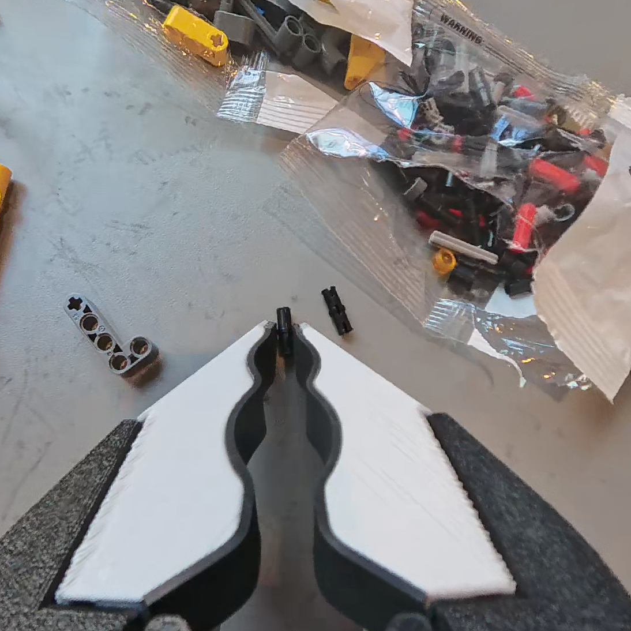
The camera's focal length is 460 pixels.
Q: Camera-to-point at (22,442) range? Use a full sentence.
A: The distance from the camera to the point at (22,442) is 0.14 m.
Q: Could you work out the distance between the grey table at (96,194) and the grey L-shaped beam at (109,342)? Use a full sentence.
A: The direct distance between the grey table at (96,194) and the grey L-shaped beam at (109,342) works out to 0.05 m.
Q: Checking: how far is the grey table at (96,194) from my camera right now? Use a full sentence.
A: Seen from the camera, the grey table at (96,194) lies at a depth of 0.17 m.
Q: Which has more distance from the camera: the grey L-shaped beam at (109,342) or the point at (166,447)? Use a full sentence.
A: From the camera's viewpoint, the farther of the point at (166,447) and the grey L-shaped beam at (109,342) is the grey L-shaped beam at (109,342).
Q: Let me know whether the point at (451,72) is farther from the camera than 0.27 m.
A: no
